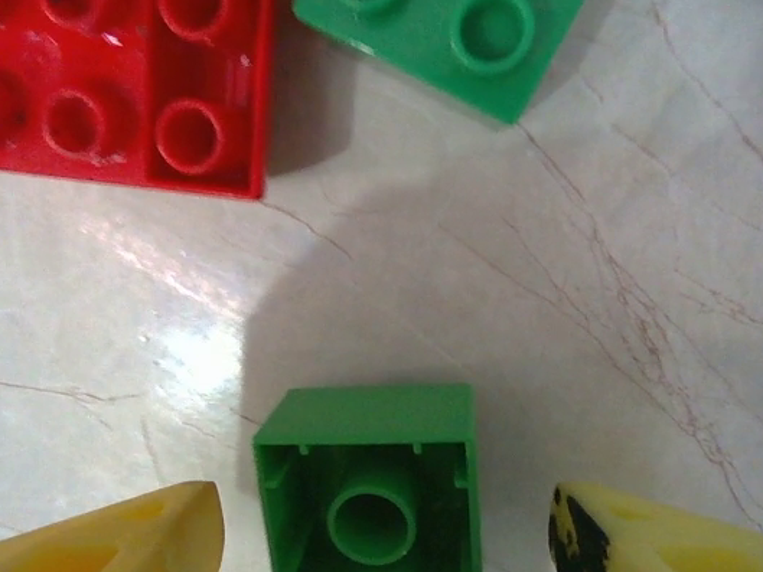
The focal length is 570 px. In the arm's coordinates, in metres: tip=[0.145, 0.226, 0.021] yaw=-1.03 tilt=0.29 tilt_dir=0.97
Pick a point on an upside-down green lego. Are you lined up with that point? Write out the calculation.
Upside-down green lego: pixel (372, 515)
Spot straight below the gripper: (386, 512)
Gap right in the image ≈ -0.002 m
Gap up in the image ≈ 0.001 m
Image right, in the arm's axes = (cos(yaw), sin(yaw)) = (cos(-1.03), sin(-1.03)) = (0.515, -0.857)
Image up, in the arm's axes = (-sin(yaw), cos(yaw)) = (0.857, 0.515)
Move = gap right · image right + gap up · image up = -0.002 · (0.515, -0.857) + 0.001 · (0.857, 0.515) = (0.000, 0.002) m
Target = tip + move = (0.145, 0.226) + (0.000, 0.002) = (0.145, 0.228) m
Length of the move = √(0.000² + 0.002²) = 0.002 m
Lined up (within 0.02 m)? 0.002 < 0.02, so yes
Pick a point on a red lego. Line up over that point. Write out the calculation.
Red lego: pixel (97, 68)
Spot straight below the gripper: (386, 512)
Gap right in the image ≈ -0.037 m
Gap up in the image ≈ 0.069 m
Image right, in the arm's axes = (cos(yaw), sin(yaw)) = (cos(-1.03), sin(-1.03)) = (0.515, -0.857)
Image up, in the arm's axes = (-sin(yaw), cos(yaw)) = (0.857, 0.515)
Move = gap right · image right + gap up · image up = -0.037 · (0.515, -0.857) + 0.069 · (0.857, 0.515) = (0.040, 0.067) m
Target = tip + move = (0.145, 0.226) + (0.040, 0.067) = (0.185, 0.293) m
Length of the move = √(0.040² + 0.067²) = 0.078 m
Lined up before moving (within 0.02 m)? 0.078 ≥ 0.02, so no
